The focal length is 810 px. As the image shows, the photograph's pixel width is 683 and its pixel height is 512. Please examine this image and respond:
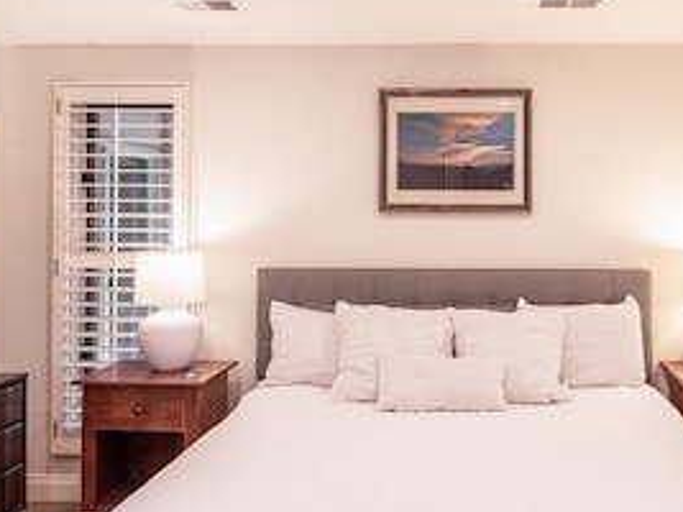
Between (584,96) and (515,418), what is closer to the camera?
(515,418)

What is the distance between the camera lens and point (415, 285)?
4.32 meters

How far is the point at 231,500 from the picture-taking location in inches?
96.4

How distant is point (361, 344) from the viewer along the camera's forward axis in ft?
12.8

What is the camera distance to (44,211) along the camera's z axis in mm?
4748

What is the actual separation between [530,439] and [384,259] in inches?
66.5

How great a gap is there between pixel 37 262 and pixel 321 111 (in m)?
1.79

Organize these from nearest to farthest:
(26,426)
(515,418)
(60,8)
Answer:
(515,418) → (60,8) → (26,426)

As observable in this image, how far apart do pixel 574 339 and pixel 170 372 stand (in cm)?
204

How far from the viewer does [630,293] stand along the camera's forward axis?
4127mm

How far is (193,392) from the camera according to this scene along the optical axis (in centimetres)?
402

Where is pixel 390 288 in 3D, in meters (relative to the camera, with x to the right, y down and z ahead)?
(0.28, 0.17, 4.34)

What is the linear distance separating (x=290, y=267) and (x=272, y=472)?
6.35 ft

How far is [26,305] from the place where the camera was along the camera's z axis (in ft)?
15.7

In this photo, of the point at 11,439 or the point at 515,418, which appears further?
the point at 11,439

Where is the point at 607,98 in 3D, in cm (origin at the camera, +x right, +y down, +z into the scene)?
(146, -86, 424)

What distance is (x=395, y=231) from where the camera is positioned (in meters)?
4.46

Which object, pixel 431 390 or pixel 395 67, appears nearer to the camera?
pixel 431 390

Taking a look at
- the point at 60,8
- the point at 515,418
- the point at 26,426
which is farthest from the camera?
the point at 26,426

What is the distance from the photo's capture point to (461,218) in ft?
14.4

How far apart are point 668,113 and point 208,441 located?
2893mm

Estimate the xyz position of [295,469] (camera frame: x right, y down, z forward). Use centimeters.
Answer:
(-14, 70, 272)

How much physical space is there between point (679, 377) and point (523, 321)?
0.81m
